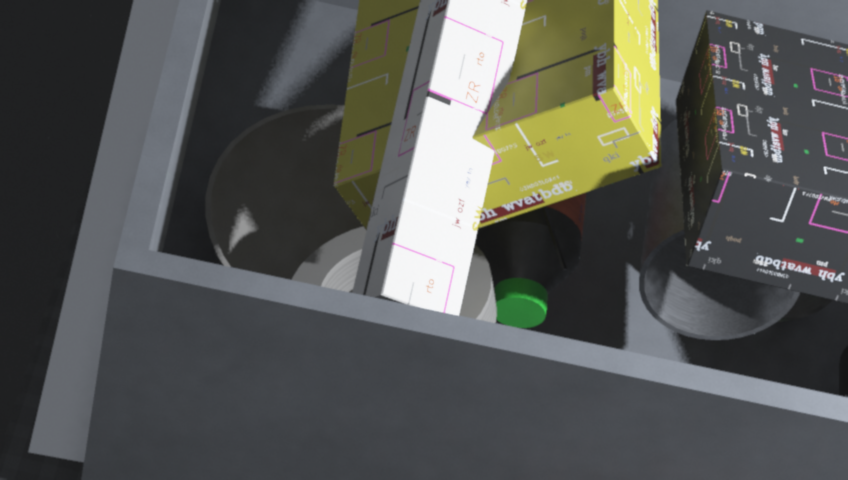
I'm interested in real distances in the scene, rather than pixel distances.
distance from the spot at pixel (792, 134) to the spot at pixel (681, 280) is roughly 6 in
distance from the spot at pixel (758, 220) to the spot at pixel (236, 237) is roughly 13 in
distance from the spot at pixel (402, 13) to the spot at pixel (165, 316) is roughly 11 in
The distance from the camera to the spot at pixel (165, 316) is 40 in.
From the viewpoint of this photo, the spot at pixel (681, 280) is 49 in away.
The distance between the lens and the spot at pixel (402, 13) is 48 in.
